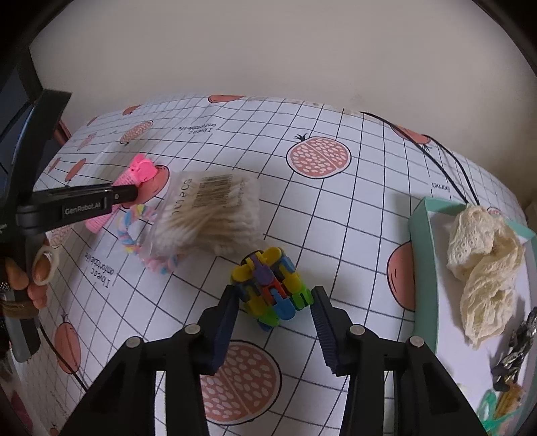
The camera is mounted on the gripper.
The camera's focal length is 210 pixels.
I'd like to know the width of the multicoloured block toy.
A: 0.033 metres
B: 0.058 metres
Answer: A
Depth reading at the multicoloured block toy?
A: 0.172 metres
B: 0.104 metres
C: 0.285 metres
D: 0.473 metres
Answer: B
